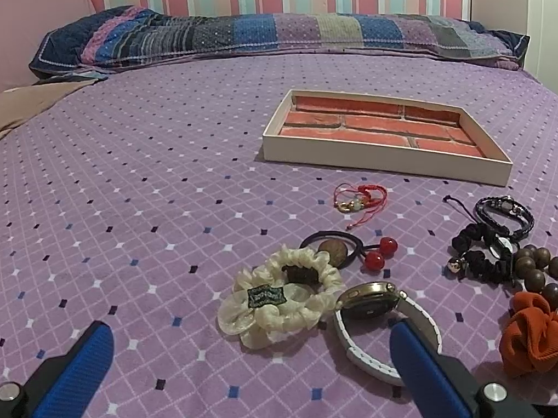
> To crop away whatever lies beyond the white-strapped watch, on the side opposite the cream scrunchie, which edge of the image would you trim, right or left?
right
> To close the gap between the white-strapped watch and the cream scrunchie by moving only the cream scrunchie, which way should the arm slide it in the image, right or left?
right
